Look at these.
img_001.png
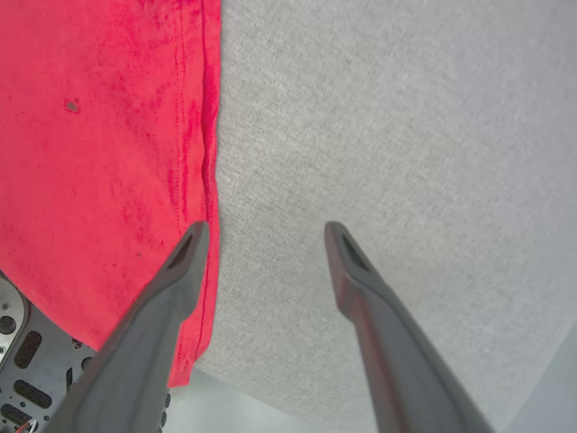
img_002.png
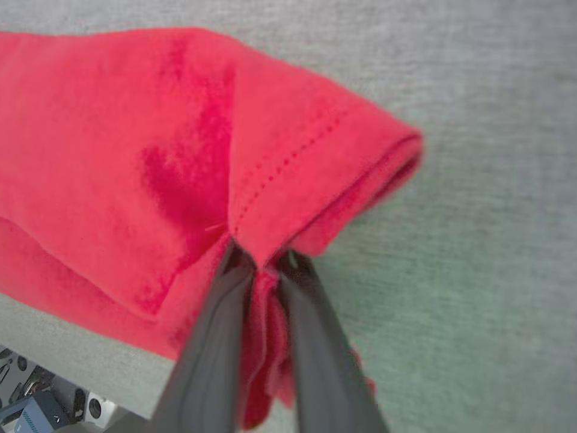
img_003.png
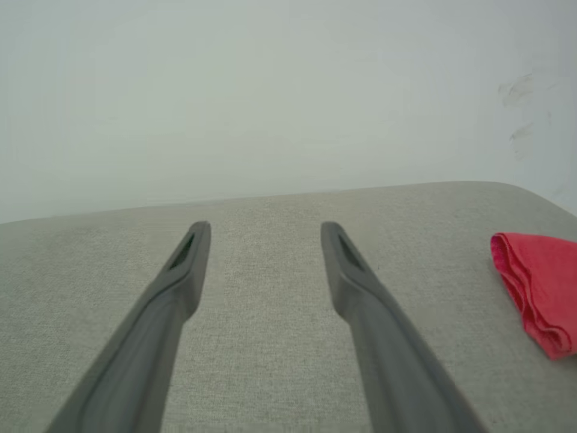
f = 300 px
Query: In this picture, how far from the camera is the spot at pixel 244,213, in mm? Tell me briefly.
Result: About 457 mm from the camera.
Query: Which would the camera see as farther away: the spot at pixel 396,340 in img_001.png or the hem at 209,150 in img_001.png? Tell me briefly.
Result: The hem at 209,150 in img_001.png, by depth.
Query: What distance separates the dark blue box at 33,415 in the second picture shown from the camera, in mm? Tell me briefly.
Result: The dark blue box at 33,415 in the second picture shown sits about 390 mm away.
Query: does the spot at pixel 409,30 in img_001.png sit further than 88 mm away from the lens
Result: yes
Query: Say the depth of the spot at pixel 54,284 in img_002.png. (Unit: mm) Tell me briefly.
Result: Depth: 135 mm.
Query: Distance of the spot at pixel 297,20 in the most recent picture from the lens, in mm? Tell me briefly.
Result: It's 534 mm away.
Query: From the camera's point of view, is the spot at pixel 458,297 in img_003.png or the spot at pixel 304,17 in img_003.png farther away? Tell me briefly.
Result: That would be the spot at pixel 304,17 in img_003.png.
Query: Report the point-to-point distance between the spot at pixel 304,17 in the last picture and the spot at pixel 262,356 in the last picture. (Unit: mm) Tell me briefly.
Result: Best guess: 560 mm.
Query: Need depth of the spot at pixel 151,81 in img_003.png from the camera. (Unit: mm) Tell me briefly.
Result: About 587 mm from the camera.
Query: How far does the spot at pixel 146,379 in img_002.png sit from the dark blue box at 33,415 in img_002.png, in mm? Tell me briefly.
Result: Somewhere around 456 mm.
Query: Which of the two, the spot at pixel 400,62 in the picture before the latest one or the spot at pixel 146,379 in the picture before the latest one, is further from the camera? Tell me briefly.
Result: The spot at pixel 146,379 in the picture before the latest one, I'd say.
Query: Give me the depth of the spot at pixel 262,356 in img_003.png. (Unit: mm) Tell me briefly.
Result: About 233 mm.
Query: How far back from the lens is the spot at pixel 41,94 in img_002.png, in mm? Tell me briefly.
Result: 121 mm from the camera.
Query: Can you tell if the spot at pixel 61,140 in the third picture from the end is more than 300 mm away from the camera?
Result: no
